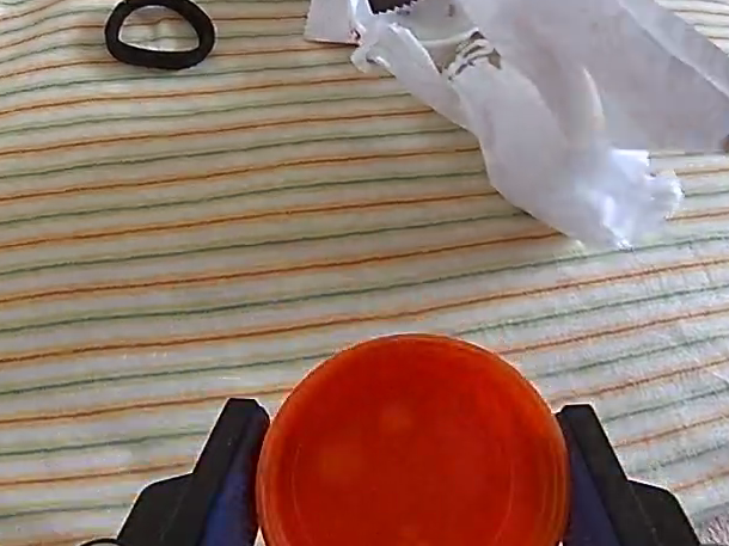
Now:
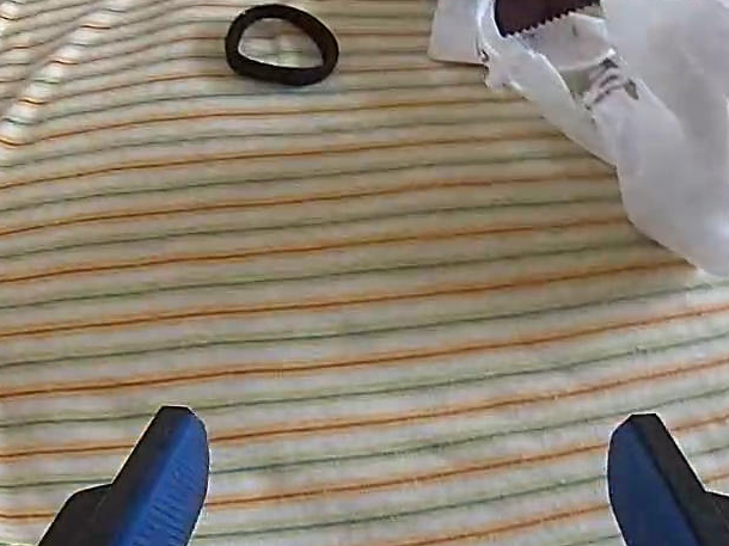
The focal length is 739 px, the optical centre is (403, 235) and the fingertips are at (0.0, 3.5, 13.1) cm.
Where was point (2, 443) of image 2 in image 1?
out of view
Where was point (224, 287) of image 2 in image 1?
[96, 265]
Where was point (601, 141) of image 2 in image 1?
[463, 112]
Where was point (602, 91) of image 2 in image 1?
[464, 62]
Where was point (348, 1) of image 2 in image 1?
out of view
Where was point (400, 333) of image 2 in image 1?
[267, 308]
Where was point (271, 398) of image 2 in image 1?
[137, 373]
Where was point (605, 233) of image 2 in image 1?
[475, 206]
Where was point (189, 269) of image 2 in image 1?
[64, 249]
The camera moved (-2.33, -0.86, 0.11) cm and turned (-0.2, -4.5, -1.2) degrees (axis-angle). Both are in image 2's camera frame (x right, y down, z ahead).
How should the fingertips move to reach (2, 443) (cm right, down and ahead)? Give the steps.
Same point in image 1: out of view, so can't triangulate
Depth by eye ~ 18.3 cm
Right of the camera ~ -11.5 cm
Down from the camera ~ 6.0 cm
From the fingertips = (right, down, depth) - fingertips = (-11.5, 6.0, 18.3) - (0.0, 3.5, 13.1) = (-11.5, 2.5, 5.2) cm
Would closing now pinch that exact spot? no
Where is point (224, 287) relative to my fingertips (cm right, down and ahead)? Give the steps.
Same point in image 1: (96, 265)
Lens distortion: too large to triangulate
Depth by eye ~ 21.3 cm
Right of the camera = (x - centre x) * depth / focal length = (224 - 403) * 21.3 / 739 = -5.2 cm
Down from the camera = (y - centre y) * depth / focal length = (287 - 235) * 21.3 / 739 = 1.5 cm
From the fingertips = (right, down, depth) - fingertips = (-5.2, 1.5, 21.3) - (0.0, 3.5, 13.1) = (-5.2, -2.0, 8.2) cm
Would closing now pinch that exact spot? no
